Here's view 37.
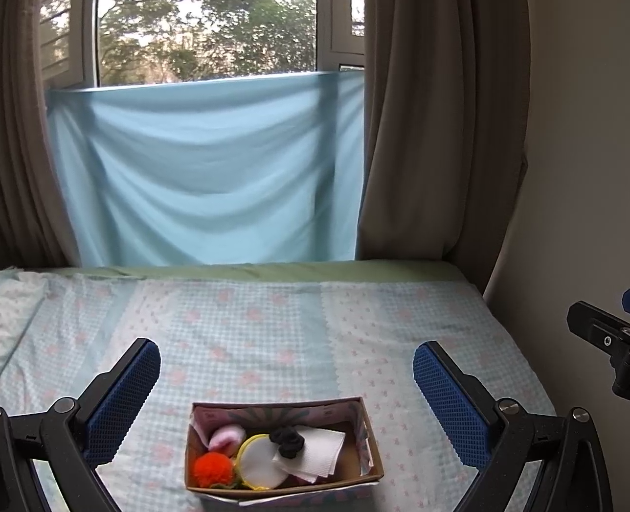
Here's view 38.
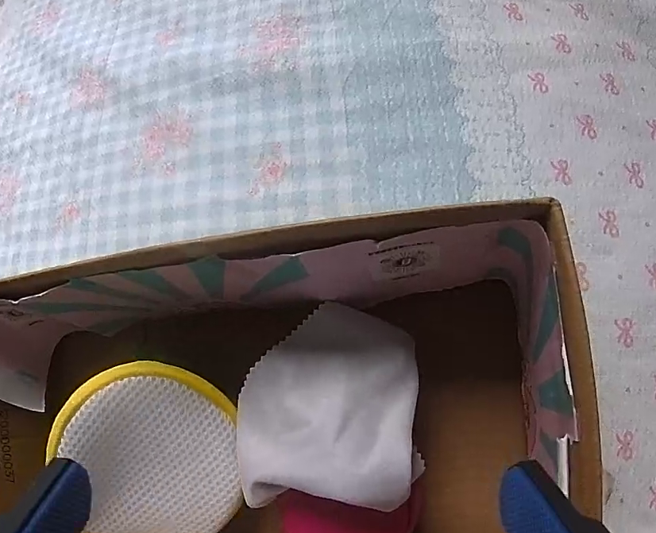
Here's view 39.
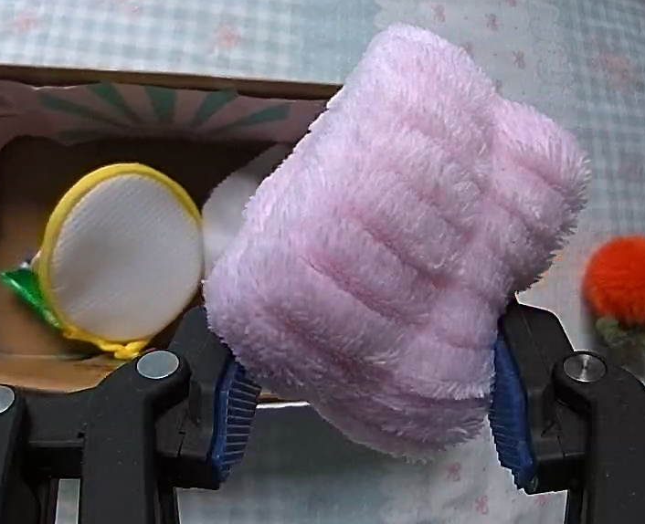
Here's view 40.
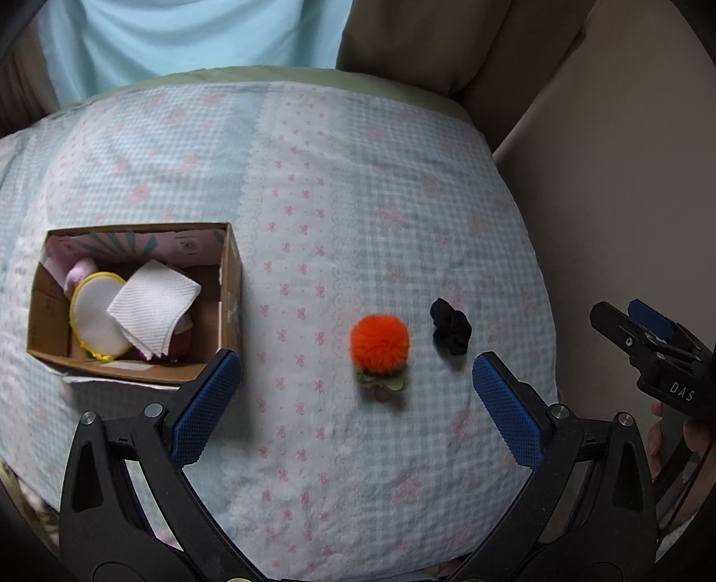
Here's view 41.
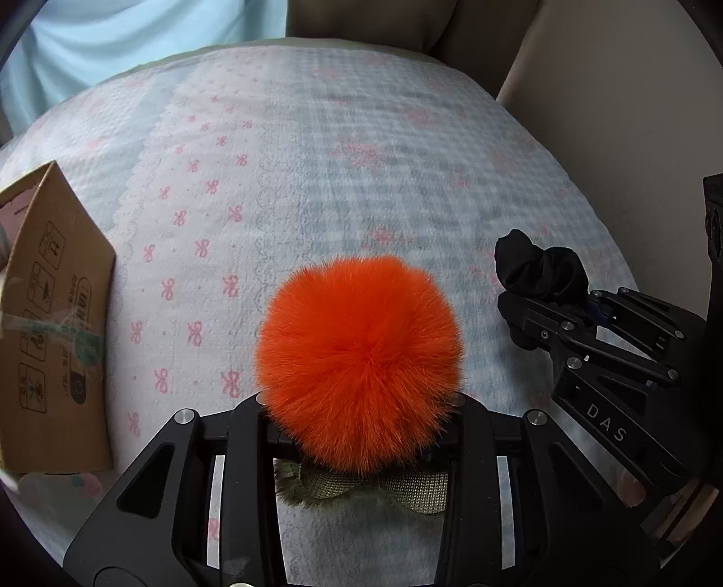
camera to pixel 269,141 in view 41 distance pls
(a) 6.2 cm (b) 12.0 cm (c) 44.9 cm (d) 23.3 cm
d
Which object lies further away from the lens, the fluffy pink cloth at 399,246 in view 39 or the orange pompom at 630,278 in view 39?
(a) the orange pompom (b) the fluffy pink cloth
a
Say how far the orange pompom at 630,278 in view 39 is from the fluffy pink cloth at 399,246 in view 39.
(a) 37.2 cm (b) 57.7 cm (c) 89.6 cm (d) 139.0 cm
a
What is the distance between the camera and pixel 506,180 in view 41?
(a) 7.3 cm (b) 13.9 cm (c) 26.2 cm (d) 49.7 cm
c
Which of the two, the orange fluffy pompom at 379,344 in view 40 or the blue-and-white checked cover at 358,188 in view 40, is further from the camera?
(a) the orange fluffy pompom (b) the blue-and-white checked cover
b
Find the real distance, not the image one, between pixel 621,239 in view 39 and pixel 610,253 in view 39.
1.6 cm.
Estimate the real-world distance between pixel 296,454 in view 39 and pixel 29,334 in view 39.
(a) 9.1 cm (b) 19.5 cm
b
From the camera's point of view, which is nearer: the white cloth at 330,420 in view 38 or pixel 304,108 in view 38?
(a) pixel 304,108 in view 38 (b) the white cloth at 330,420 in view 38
b
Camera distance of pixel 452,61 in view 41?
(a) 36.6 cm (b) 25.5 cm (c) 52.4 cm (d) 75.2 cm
c
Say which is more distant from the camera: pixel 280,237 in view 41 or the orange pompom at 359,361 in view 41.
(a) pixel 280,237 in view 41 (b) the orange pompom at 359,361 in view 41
a
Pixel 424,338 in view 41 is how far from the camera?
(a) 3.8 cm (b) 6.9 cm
b
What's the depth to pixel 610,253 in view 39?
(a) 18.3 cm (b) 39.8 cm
b
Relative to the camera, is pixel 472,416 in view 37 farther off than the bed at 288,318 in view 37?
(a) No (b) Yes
a
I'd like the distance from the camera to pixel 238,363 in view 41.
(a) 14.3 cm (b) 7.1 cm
a
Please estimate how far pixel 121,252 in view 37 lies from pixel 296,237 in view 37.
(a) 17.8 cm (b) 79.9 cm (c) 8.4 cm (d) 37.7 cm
b
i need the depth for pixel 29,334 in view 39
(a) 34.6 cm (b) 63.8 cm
a
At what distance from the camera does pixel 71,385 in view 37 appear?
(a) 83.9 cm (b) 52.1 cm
b
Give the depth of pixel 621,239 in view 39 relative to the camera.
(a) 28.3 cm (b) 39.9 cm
b
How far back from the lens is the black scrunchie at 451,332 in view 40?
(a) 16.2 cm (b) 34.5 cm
b
